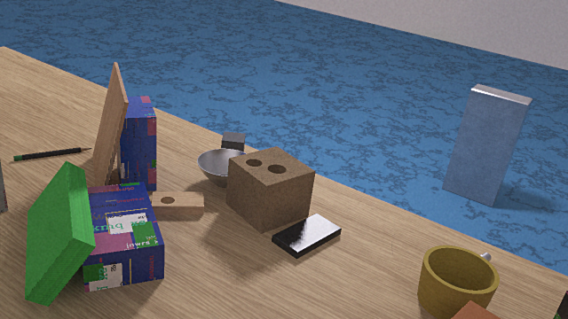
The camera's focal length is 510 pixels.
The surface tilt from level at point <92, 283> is 90 degrees.
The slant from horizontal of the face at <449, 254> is 86 degrees.
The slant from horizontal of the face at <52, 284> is 90 degrees.
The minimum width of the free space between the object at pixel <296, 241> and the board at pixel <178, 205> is 10 cm.
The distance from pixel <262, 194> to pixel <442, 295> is 23 cm.
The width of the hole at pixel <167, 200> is 2 cm.
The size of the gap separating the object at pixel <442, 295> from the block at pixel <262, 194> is 17 cm.
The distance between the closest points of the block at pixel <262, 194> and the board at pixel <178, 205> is 3 cm.
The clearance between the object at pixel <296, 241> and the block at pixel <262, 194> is 1 cm.
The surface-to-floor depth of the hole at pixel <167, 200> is 1 cm.
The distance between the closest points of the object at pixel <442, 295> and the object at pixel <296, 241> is 12 cm.
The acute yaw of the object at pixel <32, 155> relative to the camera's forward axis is 56 degrees.
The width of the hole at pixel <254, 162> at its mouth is 2 cm.
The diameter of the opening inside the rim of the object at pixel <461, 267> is 7 cm.
